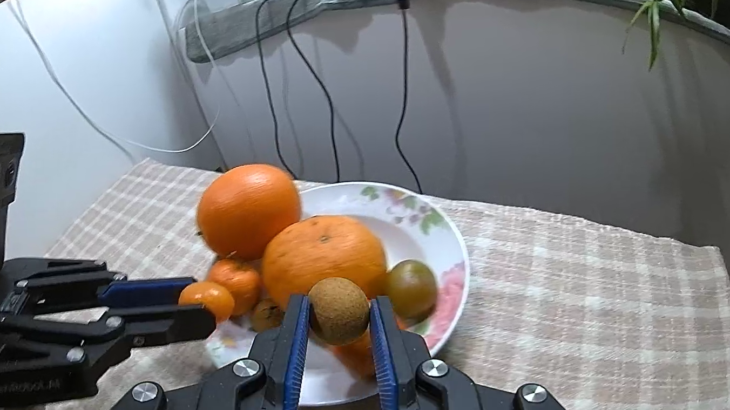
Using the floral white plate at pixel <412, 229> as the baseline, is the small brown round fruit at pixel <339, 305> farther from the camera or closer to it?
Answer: closer
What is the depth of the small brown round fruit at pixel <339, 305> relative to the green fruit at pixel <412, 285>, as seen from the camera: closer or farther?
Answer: closer
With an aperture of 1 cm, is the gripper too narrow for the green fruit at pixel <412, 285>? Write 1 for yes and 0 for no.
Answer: 1
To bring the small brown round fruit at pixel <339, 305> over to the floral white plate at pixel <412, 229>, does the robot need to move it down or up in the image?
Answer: up
